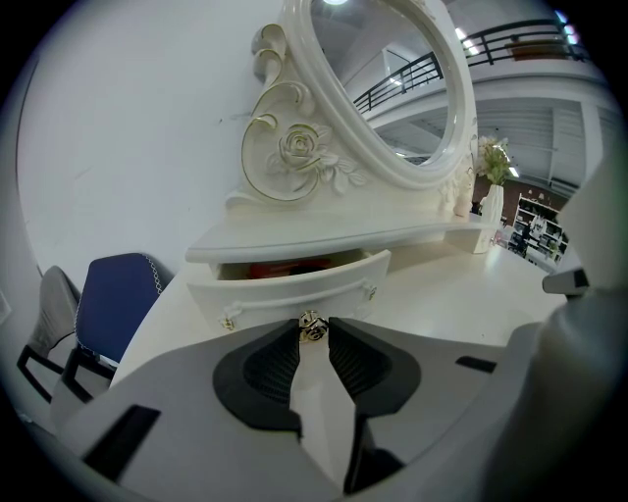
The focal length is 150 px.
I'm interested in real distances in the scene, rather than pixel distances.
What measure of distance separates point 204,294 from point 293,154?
0.188 meters

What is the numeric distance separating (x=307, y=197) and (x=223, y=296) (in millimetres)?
178

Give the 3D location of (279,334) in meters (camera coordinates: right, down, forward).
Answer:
(-0.019, 0.050, 0.079)

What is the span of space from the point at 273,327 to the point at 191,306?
0.508 feet

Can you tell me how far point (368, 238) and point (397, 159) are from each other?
202 millimetres

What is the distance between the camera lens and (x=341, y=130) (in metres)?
0.185

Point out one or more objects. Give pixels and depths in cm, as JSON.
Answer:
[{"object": "shelf", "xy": [334, 238], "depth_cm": 11.9}]

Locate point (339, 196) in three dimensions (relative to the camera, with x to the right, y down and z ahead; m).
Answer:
(0.045, -0.088, 0.237)

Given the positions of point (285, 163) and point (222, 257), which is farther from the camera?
point (285, 163)

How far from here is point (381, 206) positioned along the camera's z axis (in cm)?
26.7

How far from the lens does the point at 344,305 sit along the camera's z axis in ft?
0.378

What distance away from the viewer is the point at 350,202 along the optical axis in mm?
247

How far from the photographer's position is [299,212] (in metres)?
0.228

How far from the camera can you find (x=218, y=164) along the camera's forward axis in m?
0.197

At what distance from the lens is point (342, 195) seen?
0.238 m

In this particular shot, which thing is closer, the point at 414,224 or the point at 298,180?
the point at 414,224

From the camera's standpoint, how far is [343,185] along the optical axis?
0.230 metres

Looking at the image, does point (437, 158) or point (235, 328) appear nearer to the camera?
point (235, 328)
